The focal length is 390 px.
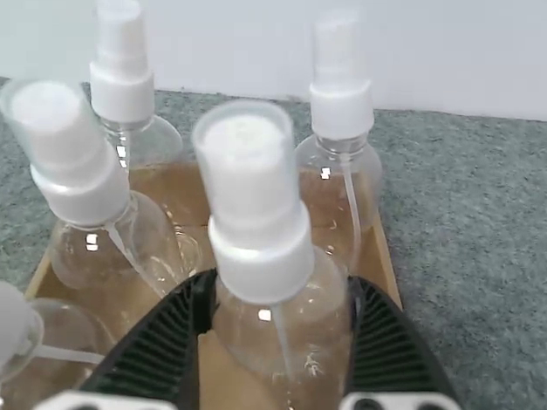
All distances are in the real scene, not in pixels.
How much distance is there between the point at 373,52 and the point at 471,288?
18.6 cm

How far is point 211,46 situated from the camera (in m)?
0.327

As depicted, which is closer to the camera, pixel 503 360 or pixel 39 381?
pixel 39 381

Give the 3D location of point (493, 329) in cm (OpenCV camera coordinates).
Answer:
(11.7, 6.6, 20.6)

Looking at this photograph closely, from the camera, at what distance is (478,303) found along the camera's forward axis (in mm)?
216

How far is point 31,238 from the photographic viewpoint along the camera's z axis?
9.54 inches

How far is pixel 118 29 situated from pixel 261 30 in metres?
0.203

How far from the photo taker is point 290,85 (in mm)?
341

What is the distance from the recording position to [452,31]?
0.280 m

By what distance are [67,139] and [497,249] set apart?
9.47 inches

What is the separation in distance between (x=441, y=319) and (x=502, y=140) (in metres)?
0.173

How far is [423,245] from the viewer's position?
24.1cm

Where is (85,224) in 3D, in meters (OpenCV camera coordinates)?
(-0.053, 0.006, 0.113)

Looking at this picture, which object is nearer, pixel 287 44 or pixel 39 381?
pixel 39 381

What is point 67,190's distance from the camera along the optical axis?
10.2 cm

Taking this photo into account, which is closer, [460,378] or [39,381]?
[39,381]

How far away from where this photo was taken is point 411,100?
0.325m
